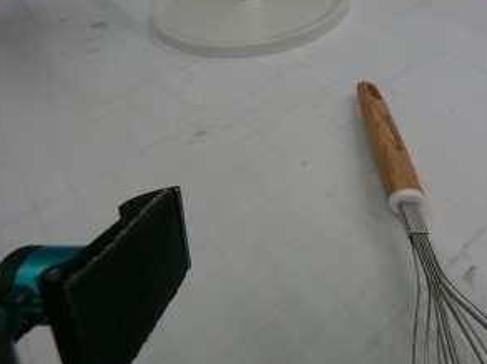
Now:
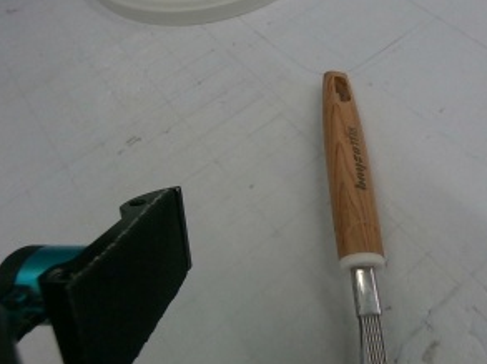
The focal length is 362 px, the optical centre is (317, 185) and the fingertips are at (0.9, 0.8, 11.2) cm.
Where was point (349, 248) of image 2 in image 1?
[396, 187]
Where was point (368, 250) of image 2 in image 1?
[412, 187]
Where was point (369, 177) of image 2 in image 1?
[404, 146]
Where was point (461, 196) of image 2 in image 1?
[478, 166]
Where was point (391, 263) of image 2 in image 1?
[427, 210]
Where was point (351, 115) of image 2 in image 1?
[384, 107]
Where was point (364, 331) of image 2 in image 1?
[416, 243]
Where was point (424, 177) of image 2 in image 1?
[446, 153]
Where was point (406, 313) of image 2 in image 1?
[444, 247]
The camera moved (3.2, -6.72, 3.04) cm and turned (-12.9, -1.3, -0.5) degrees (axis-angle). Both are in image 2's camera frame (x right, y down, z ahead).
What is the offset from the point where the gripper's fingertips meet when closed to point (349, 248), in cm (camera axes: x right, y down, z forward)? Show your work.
In image 1: (396, 187)
Lens distortion: small
Without the rotation = (396, 187) rotated by (12.9, 1.3, 0.5) degrees = (407, 105)
Shift in y = 105 - 248 = -143 px
Pixels from centre = 105 - 185 = -80 px
Depth = (focal length · move down - pixels from centre · move ahead) / shift = (362 · (-6.72) - (-80) · 3.04) / (-143) = (-2432.64 - (-243.2)) / (-143) = -2189.44 / (-143) = 15.3 cm
Right of the camera = (x - centre x) · depth / focal length = (349 - 317) · 15.3 / 362 = 1.4 cm
Down from the camera = (y - centre y) · depth / focal length = (248 - 185) · 15.3 / 362 = 2.7 cm
Offset = (right, down, depth) - fingertips = (1.4, 2.7, 15.3) - (0.9, 0.8, 11.2) = (0.5, 1.9, 4.1) cm
Would the fingertips close on that exact spot? no
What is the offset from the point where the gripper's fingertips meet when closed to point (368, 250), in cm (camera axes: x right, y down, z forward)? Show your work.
In image 1: (412, 187)
Lens distortion: small
Without the rotation = (412, 187) rotated by (12.9, 1.3, 0.5) degrees = (424, 105)
Shift in y = 105 - 250 = -145 px
Pixels from centre = 105 - 185 = -80 px
Depth = (focal length · move down - pixels from centre · move ahead) / shift = (362 · (-6.72) - (-80) · 3.04) / (-145) = (-2432.64 - (-243.2)) / (-145) = -2189.44 / (-145) = 15.1 cm
Right of the camera = (x - centre x) · depth / focal length = (368 - 317) · 15.1 / 362 = 2.1 cm
Down from the camera = (y - centre y) · depth / focal length = (250 - 185) · 15.1 / 362 = 2.7 cm
Offset = (right, down, depth) - fingertips = (2.1, 2.7, 15.1) - (0.9, 0.8, 11.2) = (1.2, 1.9, 3.9) cm
Would the fingertips close on that exact spot? no
